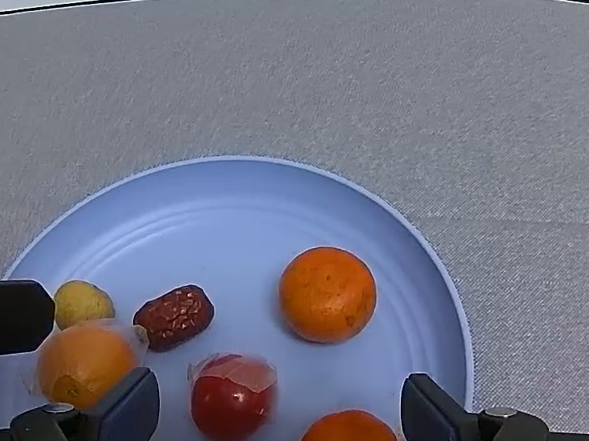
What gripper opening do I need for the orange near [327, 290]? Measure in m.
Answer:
0.038
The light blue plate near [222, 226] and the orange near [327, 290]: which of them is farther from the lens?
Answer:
light blue plate
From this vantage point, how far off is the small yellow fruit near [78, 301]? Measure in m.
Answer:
0.234
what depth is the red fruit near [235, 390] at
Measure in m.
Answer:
0.203
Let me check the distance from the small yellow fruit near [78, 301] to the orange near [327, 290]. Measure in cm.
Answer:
10.2
